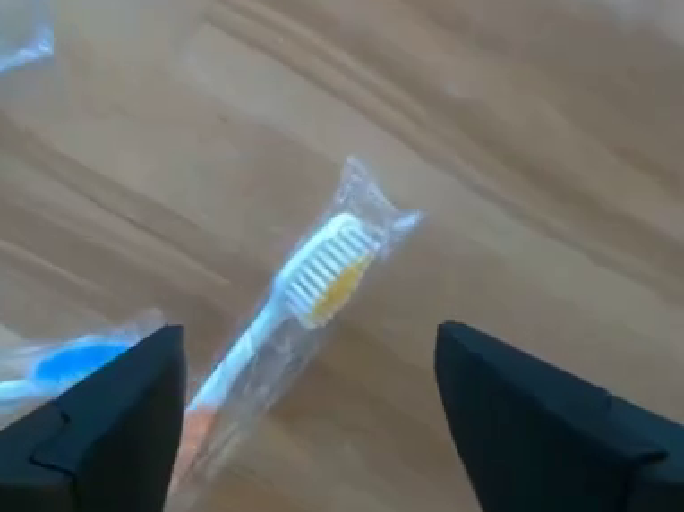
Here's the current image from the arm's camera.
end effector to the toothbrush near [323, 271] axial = 4.9 centimeters
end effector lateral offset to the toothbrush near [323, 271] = 0.5 centimeters to the right
